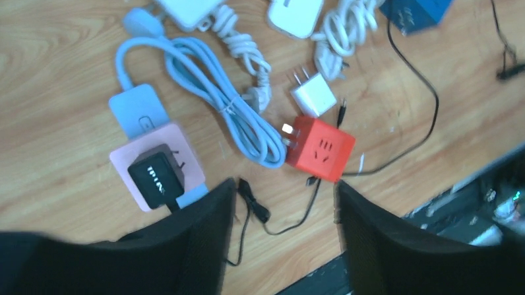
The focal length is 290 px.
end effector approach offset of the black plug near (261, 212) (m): 0.079
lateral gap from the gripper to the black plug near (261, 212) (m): left 0.030
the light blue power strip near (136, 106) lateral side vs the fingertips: left
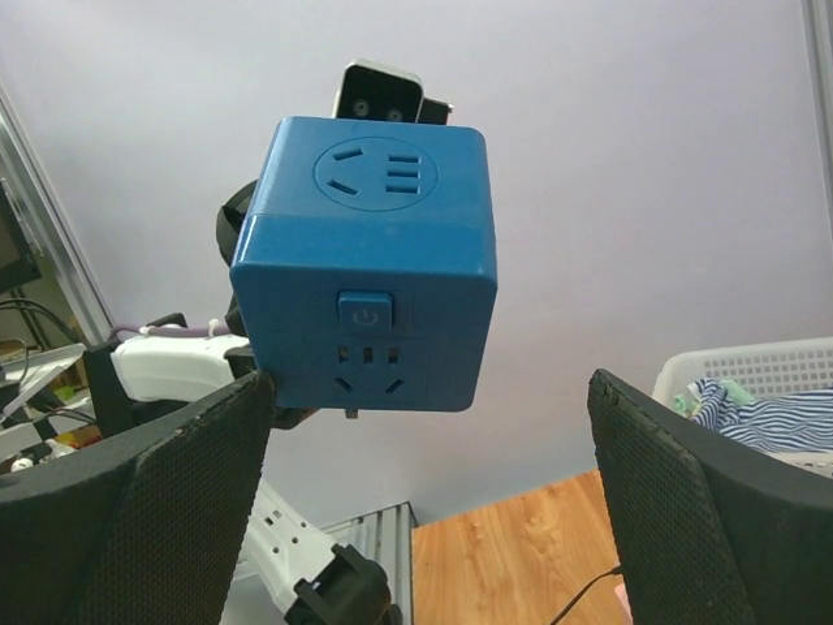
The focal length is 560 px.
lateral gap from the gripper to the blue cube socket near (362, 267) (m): left 0.014
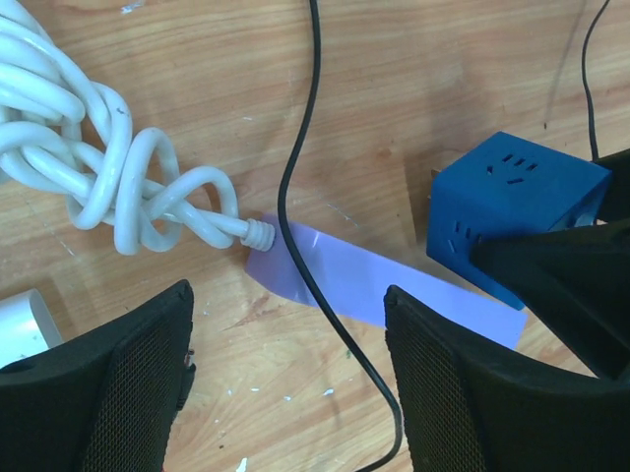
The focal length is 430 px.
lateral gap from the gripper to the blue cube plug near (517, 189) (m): right 0.105
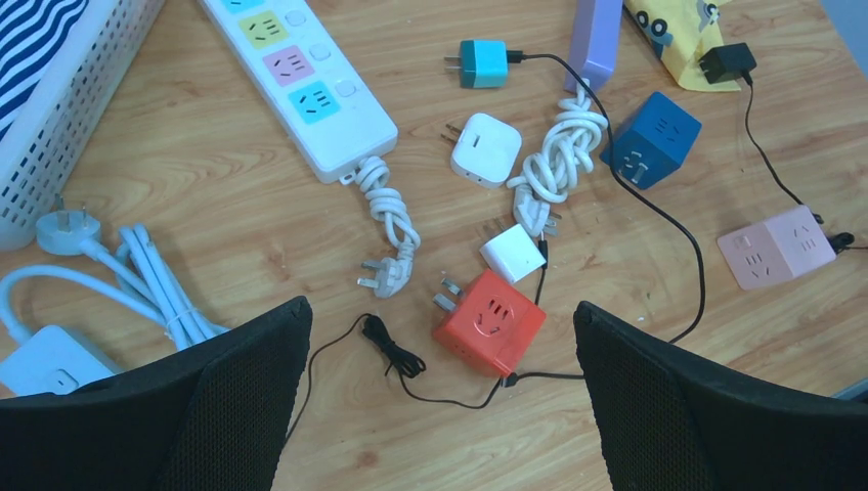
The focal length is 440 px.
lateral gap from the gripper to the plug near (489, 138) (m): right 0.041
